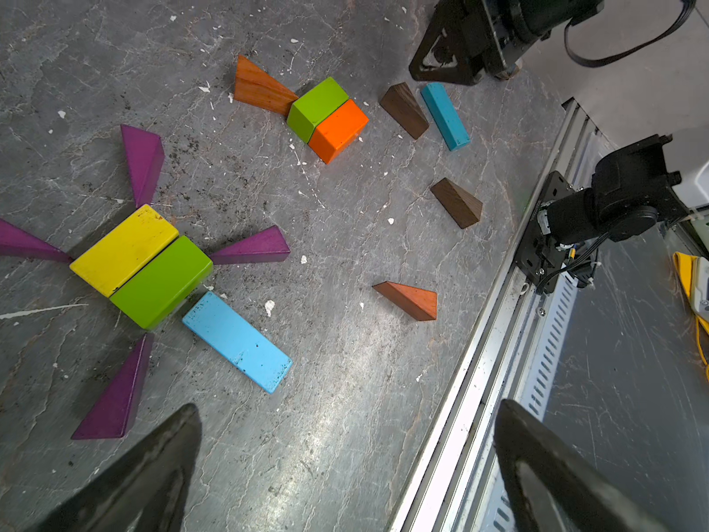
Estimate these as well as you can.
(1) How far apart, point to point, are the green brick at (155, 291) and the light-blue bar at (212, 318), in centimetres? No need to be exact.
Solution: 4 cm.
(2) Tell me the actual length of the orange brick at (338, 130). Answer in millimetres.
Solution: 65 mm.
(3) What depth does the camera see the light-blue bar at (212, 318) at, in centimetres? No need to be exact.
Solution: 23 cm.
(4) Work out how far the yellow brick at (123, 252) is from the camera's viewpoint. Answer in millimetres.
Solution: 201 mm.
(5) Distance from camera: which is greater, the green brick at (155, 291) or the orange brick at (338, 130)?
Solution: The orange brick.
